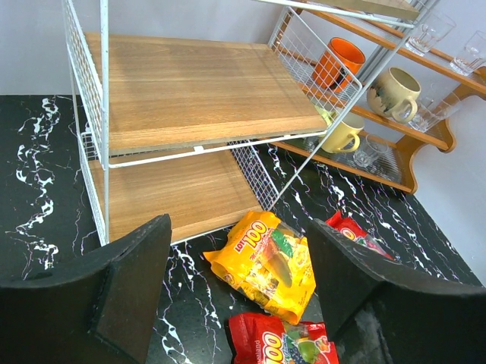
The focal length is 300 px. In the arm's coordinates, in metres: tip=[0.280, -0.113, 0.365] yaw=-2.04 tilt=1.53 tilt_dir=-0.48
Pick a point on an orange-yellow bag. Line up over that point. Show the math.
Orange-yellow bag: at (263, 261)
Going straight down, the gripper lands at: (157, 343)
Error right in the picture ~ 0.137 m
Error up in the picture ~ 0.117 m
Picture right, in the arm's axes = (cos(yaw), sin(yaw)) = (cos(-2.04), sin(-2.04)) = (-0.452, -0.892)
Picture up, in the arm's axes = (-sin(yaw), cos(yaw)) = (0.892, -0.452)
Move = error right * picture right + error up * picture up = 0.137 * (-0.452, -0.892) + 0.117 * (0.892, -0.452) = (0.042, -0.175) m
New position = tip + move = (0.280, -0.113) + (0.042, -0.175) = (0.322, -0.288) m
Distance to move = sqrt(0.042**2 + (-0.175)**2) = 0.180 m
Lined up before the move (within 0.02 m)? 0.180 >= 0.02, so no
